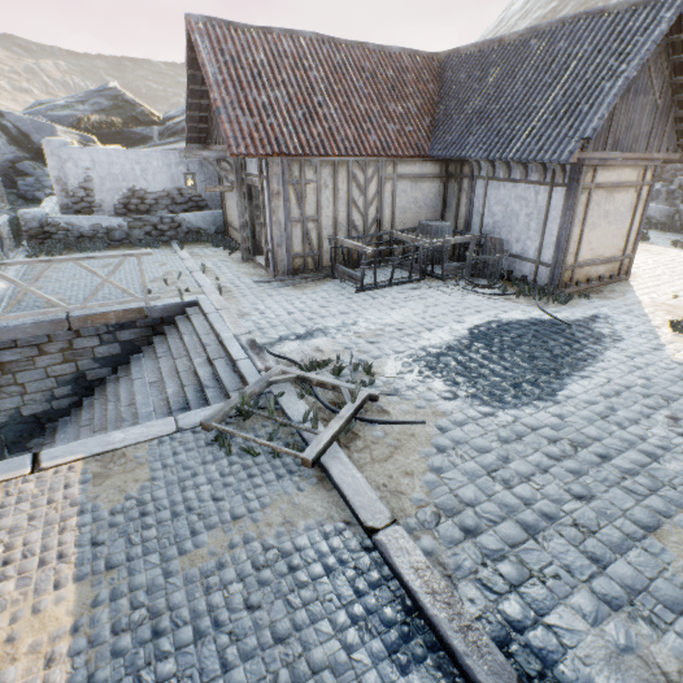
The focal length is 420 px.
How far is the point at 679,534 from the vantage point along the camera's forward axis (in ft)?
11.9

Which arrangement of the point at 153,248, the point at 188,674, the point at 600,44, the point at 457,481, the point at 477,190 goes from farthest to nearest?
the point at 153,248
the point at 477,190
the point at 600,44
the point at 457,481
the point at 188,674

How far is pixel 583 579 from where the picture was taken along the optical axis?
3.28 metres

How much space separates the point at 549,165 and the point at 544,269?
2.34m

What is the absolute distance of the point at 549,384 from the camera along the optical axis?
5.91m

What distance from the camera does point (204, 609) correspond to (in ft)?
10.6

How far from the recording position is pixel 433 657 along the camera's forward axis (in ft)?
9.41

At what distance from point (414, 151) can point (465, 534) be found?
9931mm

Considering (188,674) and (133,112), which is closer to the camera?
(188,674)

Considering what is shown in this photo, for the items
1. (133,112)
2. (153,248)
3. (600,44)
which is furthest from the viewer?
(133,112)

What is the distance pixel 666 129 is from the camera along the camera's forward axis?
9090 millimetres

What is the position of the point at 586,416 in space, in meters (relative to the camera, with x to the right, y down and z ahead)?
(3.16, 0.95, 5.22)

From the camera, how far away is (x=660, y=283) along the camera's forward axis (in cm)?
1032

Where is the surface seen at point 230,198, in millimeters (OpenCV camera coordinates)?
(-3545, -4660, 13438)

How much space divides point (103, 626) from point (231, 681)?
41.4 inches

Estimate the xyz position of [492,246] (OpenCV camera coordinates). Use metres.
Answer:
(3.88, -2.45, 10.28)

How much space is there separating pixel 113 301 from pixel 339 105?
23.8ft

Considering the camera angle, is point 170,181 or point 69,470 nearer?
point 69,470

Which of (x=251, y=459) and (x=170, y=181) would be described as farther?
(x=170, y=181)

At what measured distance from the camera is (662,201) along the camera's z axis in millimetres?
17758

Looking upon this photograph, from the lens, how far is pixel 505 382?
19.7 feet

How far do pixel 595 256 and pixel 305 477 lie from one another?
29.7 feet

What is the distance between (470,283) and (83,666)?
31.4ft
